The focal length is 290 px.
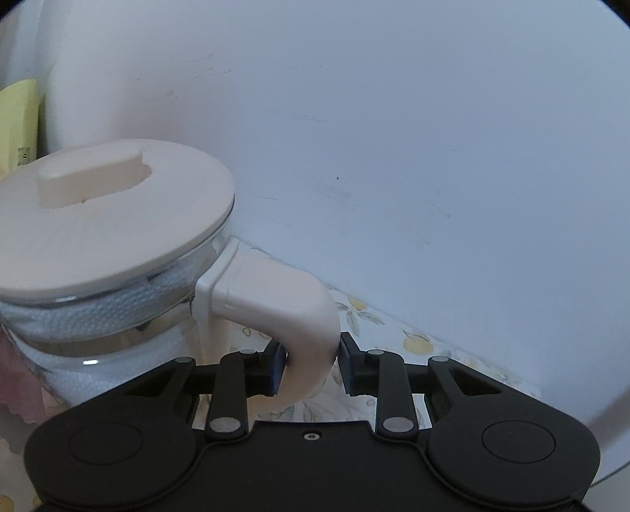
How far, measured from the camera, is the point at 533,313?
328 mm

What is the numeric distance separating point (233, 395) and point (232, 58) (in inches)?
16.80

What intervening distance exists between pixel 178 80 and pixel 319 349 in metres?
0.478

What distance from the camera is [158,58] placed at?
35.4cm

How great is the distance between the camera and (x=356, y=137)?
326 mm

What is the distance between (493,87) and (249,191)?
360 mm

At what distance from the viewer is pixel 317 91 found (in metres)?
0.313

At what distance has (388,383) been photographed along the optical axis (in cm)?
7.9

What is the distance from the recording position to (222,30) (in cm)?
30.0

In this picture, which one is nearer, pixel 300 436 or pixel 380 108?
pixel 300 436

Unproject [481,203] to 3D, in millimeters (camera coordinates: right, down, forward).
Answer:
(201, -81, 301)

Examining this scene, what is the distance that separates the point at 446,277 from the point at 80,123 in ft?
2.886

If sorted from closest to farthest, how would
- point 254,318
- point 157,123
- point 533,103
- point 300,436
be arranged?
point 300,436
point 254,318
point 533,103
point 157,123

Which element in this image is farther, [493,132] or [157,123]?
[157,123]

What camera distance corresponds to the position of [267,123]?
0.360 metres

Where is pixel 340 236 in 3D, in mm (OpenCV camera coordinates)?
(40, -48, 401)

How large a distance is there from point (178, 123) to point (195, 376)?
18.44 inches

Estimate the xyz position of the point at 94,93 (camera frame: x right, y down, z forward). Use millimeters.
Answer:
(-502, -412, 440)

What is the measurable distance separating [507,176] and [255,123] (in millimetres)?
332

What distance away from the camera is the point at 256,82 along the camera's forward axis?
0.333 m

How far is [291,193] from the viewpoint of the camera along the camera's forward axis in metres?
0.399

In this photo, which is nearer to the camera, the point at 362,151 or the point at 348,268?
the point at 362,151

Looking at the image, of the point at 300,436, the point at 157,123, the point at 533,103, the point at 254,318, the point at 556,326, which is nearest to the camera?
the point at 300,436
